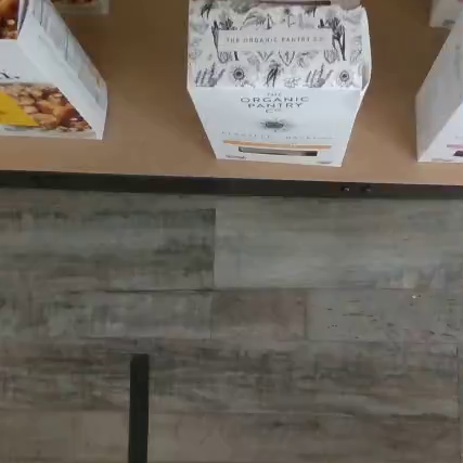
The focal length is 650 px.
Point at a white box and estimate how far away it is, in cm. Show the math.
Location: (280, 74)
Edge pixels: (188, 79), (367, 87)
Size in the image = √((367 - 188)² + (87 - 79)²) = 179 px
Actual size ≈ 12.1 cm
Distance from the camera = focal length × actual size / size in the image = 650 × 12.1 / 179 = 43.9 cm
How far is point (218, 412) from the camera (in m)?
0.65
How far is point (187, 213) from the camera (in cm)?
68.7
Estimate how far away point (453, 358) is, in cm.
65.4
